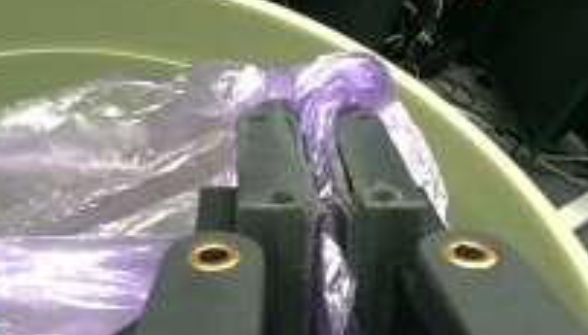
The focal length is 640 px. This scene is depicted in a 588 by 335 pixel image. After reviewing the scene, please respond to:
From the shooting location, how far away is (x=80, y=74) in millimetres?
210

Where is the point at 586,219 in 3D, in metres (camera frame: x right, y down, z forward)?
(0.768, 0.133, 1.749)

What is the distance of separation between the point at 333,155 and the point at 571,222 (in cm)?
176.6

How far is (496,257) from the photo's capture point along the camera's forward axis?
0.229 feet

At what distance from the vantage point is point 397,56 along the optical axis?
1872mm

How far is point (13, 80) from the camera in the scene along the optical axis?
0.195 m

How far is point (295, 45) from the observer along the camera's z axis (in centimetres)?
21.5

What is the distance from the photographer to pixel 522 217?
0.186 metres

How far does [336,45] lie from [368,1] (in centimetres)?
141.4

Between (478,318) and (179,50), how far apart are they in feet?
0.584

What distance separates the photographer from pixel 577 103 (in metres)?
1.627

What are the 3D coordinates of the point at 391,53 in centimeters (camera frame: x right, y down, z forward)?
(28.2, -33.4, 185.0)

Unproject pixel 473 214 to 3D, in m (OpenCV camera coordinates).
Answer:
(0.053, 0.013, 0.197)

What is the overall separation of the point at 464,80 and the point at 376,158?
2.114m

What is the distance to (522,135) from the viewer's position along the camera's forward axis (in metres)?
1.813

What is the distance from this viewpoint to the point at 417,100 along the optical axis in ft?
0.675
